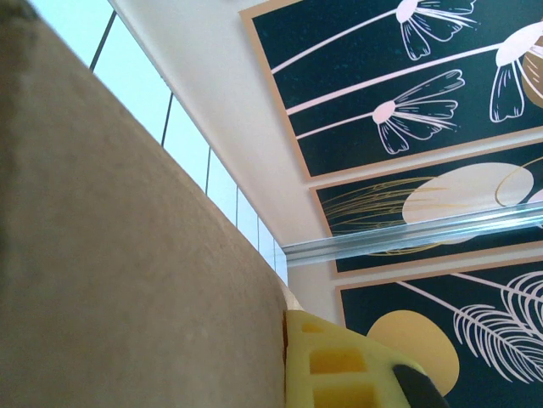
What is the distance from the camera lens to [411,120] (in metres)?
0.51

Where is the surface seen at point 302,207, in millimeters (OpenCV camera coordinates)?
(68, 4, 698)

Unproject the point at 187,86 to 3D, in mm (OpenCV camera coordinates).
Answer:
(-106, -153, 429)

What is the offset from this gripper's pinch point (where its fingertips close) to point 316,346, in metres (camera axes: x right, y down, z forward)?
(0.008, -0.004, -0.022)

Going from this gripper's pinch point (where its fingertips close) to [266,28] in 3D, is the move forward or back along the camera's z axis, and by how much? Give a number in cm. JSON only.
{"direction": "forward", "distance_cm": 28.3}

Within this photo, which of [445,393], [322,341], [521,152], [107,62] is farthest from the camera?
[445,393]

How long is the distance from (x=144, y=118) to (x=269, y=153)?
10.04 inches

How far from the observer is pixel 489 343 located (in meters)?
0.65

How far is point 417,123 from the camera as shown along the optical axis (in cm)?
51.2

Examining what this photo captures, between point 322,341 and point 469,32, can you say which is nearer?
point 322,341

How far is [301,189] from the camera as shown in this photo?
0.65 m

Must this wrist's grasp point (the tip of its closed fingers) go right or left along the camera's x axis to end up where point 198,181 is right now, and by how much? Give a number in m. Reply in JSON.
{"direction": "left", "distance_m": 0.090}

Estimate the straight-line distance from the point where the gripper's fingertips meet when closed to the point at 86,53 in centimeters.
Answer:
27.5

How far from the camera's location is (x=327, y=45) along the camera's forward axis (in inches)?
15.68

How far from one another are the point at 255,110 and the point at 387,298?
0.52 metres

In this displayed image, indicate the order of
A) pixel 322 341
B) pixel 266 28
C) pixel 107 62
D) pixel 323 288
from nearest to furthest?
pixel 322 341 → pixel 107 62 → pixel 266 28 → pixel 323 288

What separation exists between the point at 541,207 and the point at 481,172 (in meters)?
0.22

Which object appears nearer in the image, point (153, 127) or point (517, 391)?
point (153, 127)

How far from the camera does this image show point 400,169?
60.6 centimetres

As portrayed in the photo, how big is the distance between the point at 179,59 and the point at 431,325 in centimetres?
68.0

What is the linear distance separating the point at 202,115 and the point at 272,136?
11.3cm

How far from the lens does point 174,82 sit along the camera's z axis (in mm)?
417

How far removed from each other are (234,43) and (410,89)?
24.5 centimetres

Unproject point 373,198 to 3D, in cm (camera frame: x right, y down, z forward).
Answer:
(21.1, -1.5, 68.2)

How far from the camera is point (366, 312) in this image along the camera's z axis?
74.4cm

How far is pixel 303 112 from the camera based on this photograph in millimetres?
484

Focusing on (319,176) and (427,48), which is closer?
(427,48)
